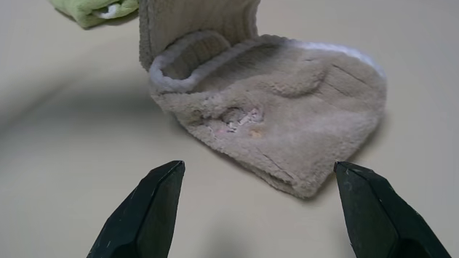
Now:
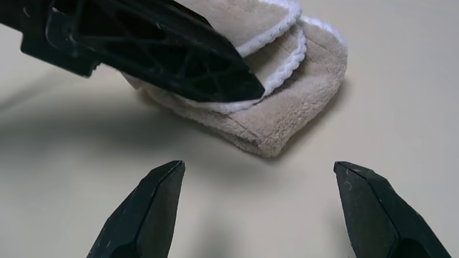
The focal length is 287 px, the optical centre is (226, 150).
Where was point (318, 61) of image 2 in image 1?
[357, 96]
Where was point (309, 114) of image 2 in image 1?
[347, 154]
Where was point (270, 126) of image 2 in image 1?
[307, 168]
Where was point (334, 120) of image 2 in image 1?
[373, 158]
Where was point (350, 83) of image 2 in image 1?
[389, 118]
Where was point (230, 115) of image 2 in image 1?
[265, 152]
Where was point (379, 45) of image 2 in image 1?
[420, 76]
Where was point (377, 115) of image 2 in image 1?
[420, 155]
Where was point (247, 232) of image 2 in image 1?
out of view
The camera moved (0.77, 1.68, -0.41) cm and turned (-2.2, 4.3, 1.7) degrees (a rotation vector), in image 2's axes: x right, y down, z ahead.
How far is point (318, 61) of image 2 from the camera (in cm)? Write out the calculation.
Same point in image 1: (357, 96)
Lens distortion: small
Corrected for the turn = (357, 96) rotated by (2.2, -4.3, -1.7) degrees = (331, 83)
Parallax in y = 83 - 61 = 22 px
Pixels from centre = 83 - 150 = -67 px
Depth = (focal length * move down - pixels from centre * move ahead) / parallax = (287 * 1.68 - (-67) * (-0.41)) / 22 = (482.16 - 27.47) / 22 = 454.69 / 22 = 20.7 cm
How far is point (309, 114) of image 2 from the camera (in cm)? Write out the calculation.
Same point in image 1: (347, 154)
Lens distortion: small
Corrected for the turn = (347, 154) rotated by (2.2, -4.3, -1.7) degrees = (322, 140)
Parallax in y = 140 - 114 = 26 px
Pixels from centre = 140 - 150 = -10 px
Depth = (focal length * move down - pixels from centre * move ahead) / parallax = (287 * 1.68 - (-10) * (-0.41)) / 26 = (482.16 - 4.1) / 26 = 478.06 / 26 = 18.4 cm
